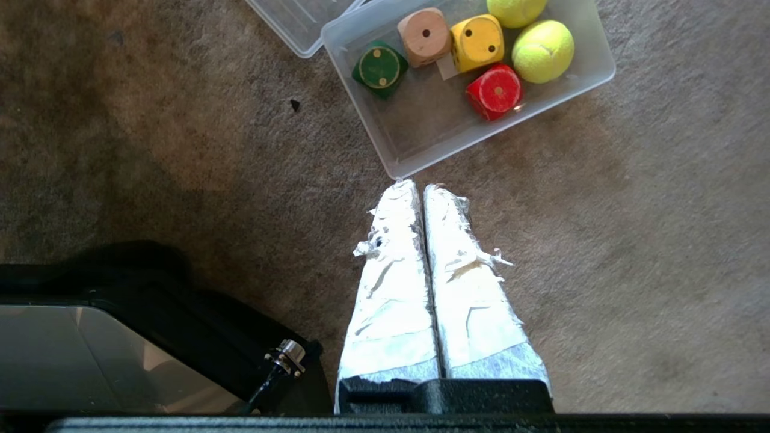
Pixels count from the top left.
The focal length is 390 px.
**I need the width of the green die at column 379, row 67. Reply in plain English.**
Something like 2.0 inches.

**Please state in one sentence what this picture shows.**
The picture shows a gripper with worn white fingers pointing towards an open plastic container that holds dice and yellow-green balls.

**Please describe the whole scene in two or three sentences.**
A translucent plastic container holding several colourful dice and two yellow-green balls rests on a mottled brown surface. Two gripper fingers covered in torn white material extend towards it from the bottom of the view. A black object with a grey panel is visible at the lower left, near a small metallic connector.

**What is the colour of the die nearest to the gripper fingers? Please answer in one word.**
Red

